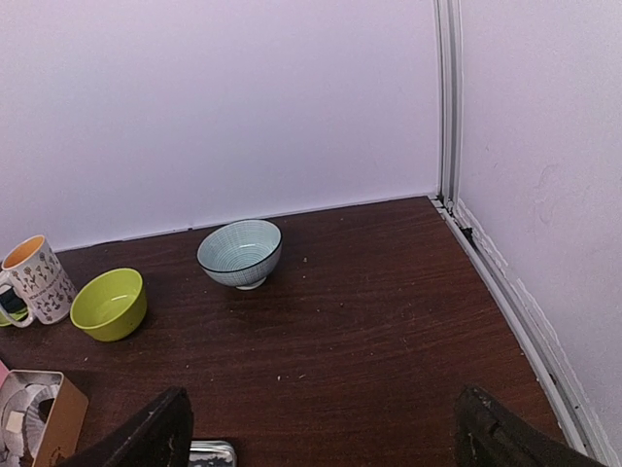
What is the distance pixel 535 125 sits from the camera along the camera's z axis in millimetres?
301

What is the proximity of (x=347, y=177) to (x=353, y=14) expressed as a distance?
0.896 ft

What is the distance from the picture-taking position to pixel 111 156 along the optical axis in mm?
509

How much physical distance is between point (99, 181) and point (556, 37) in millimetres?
725

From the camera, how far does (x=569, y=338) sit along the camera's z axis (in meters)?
0.277

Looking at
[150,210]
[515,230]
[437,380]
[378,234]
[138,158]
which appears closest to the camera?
[437,380]

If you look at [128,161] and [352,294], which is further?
[128,161]

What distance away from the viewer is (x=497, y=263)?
16.88 inches

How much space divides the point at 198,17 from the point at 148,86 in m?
0.139

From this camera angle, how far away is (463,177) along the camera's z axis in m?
0.520

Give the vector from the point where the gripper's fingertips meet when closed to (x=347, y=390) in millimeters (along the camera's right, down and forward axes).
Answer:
(27, 92, 188)

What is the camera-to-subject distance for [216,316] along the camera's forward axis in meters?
0.385

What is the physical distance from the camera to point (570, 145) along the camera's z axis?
25.0 cm

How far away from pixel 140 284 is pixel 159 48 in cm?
35.9

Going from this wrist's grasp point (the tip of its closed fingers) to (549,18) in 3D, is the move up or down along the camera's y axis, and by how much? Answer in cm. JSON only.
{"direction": "up", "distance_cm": 26.5}

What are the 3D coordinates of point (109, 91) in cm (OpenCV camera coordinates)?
(-35.0, -23.7, 44.9)

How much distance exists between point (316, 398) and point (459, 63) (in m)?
0.489

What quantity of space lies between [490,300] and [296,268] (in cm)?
25.3

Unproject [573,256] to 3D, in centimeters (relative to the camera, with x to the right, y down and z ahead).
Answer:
(26.9, 2.6, 27.0)

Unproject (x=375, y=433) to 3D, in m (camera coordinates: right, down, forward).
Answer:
(0.050, 0.170, 0.240)

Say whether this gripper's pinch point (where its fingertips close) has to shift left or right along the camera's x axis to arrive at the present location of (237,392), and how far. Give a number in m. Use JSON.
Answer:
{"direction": "left", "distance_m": 0.078}

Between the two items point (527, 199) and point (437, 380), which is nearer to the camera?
point (437, 380)

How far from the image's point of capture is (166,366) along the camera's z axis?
324 mm

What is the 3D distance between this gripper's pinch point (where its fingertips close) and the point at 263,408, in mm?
218

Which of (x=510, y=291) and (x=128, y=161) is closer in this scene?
(x=510, y=291)

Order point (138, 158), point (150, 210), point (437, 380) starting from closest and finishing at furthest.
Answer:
point (437, 380)
point (138, 158)
point (150, 210)

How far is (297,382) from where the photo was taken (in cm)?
29.5
